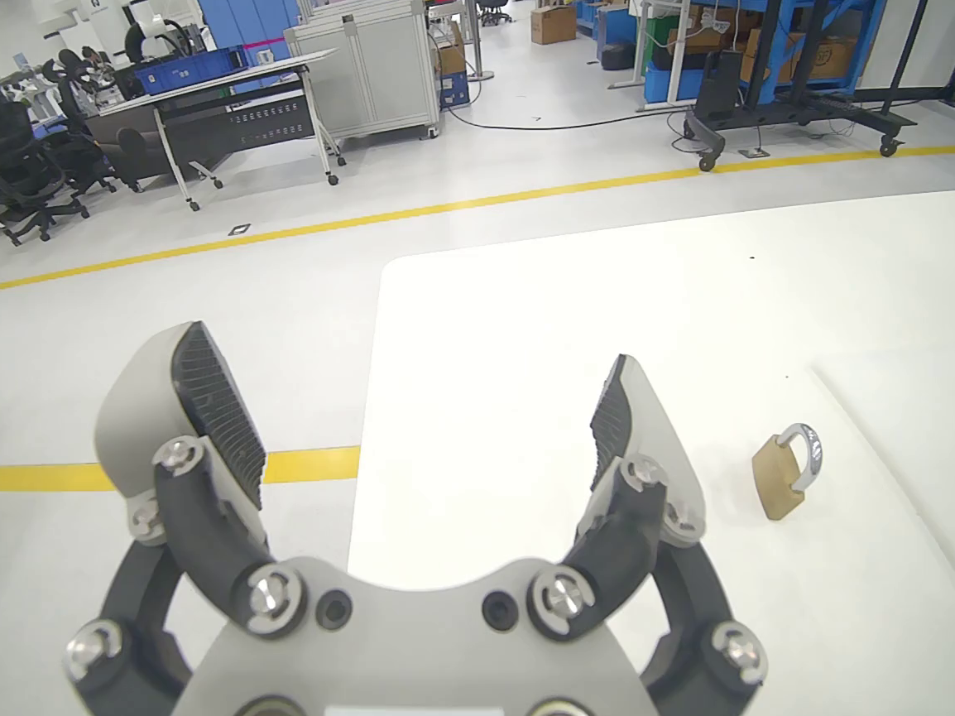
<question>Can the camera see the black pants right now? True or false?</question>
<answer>false</answer>
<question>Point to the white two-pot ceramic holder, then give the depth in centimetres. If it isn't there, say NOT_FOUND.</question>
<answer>NOT_FOUND</answer>
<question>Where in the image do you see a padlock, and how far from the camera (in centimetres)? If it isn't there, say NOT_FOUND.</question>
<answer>column 782, row 474, 23.2 cm</answer>
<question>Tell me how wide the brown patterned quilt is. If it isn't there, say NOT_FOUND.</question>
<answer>NOT_FOUND</answer>
